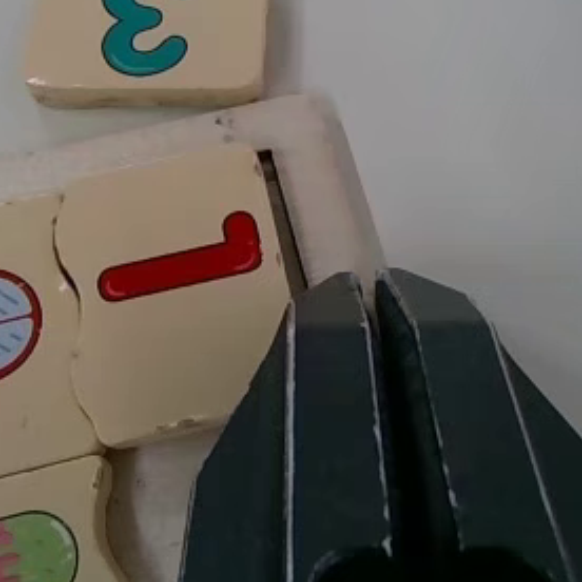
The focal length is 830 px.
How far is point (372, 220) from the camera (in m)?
0.108
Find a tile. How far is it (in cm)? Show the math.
Pixel: (140, 26)
Opposite edges: (31, 23), (263, 20)
Span in pixels = √((263 − 31)² + (23 − 20)²) = 232 px
True span ≈ 3.5 cm
Depth = focal length × true span / span in pixels = 830 × 3.5 / 232 = 12.5 cm
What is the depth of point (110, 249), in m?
0.104
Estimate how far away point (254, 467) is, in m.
0.070
